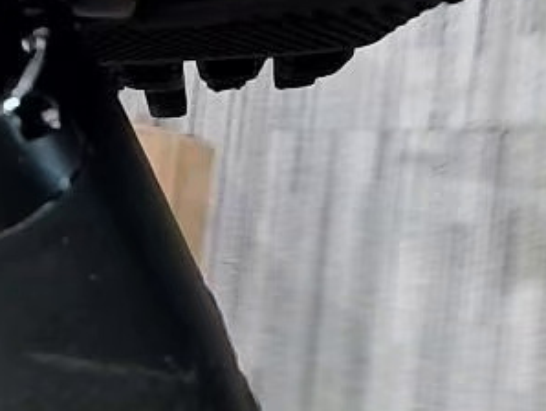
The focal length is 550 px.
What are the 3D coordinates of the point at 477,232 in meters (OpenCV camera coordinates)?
(0.212, 0.028, 0.648)

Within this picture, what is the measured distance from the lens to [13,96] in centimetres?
5.6

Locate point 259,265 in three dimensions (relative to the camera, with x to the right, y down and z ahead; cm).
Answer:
(-2.2, 8.2, 77.1)

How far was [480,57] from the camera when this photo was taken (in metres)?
0.656

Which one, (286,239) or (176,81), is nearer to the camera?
(176,81)

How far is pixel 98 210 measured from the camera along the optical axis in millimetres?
63

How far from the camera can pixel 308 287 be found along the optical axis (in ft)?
2.413

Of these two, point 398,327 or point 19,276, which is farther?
point 398,327

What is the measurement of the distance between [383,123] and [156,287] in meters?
0.657

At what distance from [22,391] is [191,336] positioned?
0.024m

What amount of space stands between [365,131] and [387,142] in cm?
3.1

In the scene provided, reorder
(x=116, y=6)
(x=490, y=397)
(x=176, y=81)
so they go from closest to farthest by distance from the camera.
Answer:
(x=116, y=6), (x=176, y=81), (x=490, y=397)

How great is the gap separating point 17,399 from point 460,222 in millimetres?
632

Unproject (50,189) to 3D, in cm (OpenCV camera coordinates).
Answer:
(-2.5, -0.2, 5.9)

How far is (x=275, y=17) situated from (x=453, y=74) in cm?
64.5

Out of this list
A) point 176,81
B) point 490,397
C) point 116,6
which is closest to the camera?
point 116,6

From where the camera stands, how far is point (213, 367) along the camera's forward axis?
0.259 ft

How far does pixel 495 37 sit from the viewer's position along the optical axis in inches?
25.59

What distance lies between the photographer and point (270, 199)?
0.770m

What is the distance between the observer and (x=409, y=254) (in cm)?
68.0

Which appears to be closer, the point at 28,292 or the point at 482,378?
the point at 28,292

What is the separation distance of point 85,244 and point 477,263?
63.1 cm

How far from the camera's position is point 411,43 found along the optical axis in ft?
2.271
